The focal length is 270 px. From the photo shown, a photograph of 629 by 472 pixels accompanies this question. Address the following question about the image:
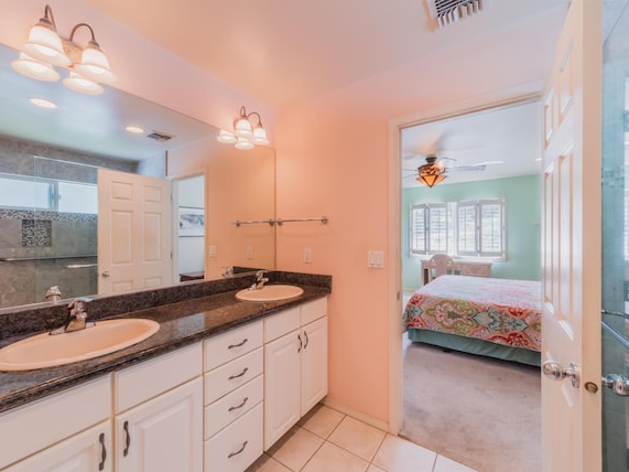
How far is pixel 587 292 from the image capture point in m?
0.74

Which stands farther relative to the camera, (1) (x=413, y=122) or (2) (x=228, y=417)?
(1) (x=413, y=122)

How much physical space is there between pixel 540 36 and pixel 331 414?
256 cm

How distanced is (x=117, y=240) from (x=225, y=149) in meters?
0.99

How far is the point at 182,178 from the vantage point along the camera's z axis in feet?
5.73

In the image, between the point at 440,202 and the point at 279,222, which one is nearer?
the point at 279,222

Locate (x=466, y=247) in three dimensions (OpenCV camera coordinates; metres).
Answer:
(3.17, 0.24, 5.78)

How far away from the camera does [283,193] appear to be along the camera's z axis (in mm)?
2302

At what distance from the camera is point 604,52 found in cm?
116

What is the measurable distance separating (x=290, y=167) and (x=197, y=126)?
2.53ft

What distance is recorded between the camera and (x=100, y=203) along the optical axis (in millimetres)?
1368

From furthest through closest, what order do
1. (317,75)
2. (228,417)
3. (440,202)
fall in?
(440,202)
(317,75)
(228,417)

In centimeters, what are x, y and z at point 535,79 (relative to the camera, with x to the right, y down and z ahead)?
(111, -79, 140)

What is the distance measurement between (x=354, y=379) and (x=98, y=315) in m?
1.63

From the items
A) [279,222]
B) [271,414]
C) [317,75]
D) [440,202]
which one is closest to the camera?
[271,414]

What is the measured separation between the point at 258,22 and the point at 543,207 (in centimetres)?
171

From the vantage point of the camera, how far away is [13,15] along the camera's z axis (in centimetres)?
106

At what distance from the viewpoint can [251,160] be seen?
2261mm

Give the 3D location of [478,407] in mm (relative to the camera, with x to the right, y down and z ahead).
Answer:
(1237, 1298, 2089)

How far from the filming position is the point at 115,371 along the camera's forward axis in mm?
869

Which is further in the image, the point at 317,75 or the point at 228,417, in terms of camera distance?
the point at 317,75

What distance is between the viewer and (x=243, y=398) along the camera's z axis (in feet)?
4.44

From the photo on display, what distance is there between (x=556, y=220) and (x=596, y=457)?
0.75 metres
